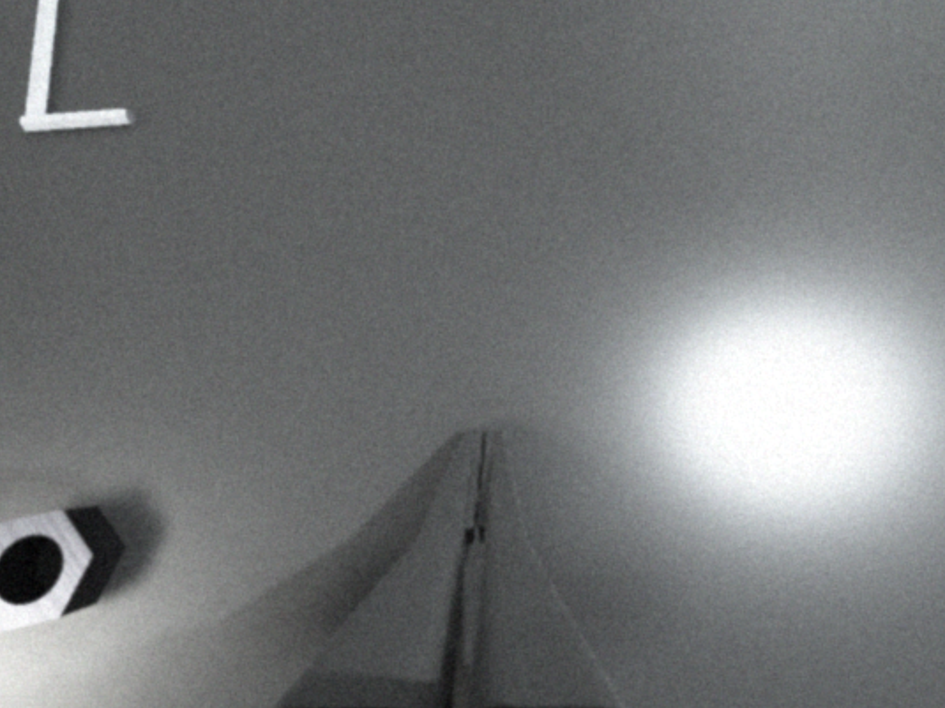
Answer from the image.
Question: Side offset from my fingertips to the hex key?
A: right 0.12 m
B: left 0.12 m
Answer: B

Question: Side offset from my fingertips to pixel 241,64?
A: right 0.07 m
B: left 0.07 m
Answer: B

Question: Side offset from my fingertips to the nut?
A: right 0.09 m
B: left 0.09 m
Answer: B

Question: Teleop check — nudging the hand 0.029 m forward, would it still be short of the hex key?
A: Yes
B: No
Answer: A

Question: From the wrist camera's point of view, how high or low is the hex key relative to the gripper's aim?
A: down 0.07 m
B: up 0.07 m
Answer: B

